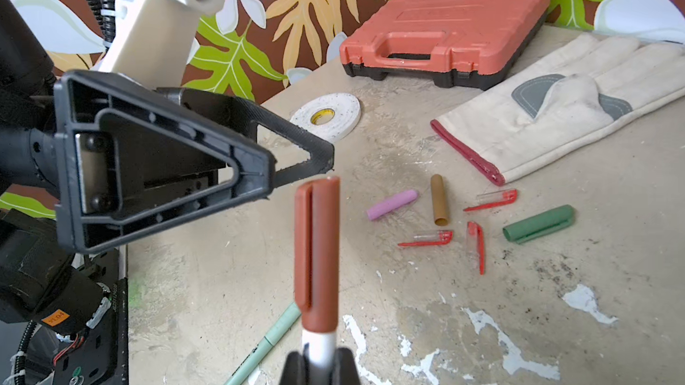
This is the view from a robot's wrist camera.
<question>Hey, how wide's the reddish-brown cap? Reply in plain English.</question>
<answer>The reddish-brown cap has a width of 1.2 cm.</answer>
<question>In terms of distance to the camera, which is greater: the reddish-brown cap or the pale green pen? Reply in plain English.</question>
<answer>As for the reddish-brown cap and the pale green pen, the farther away is the pale green pen.</answer>
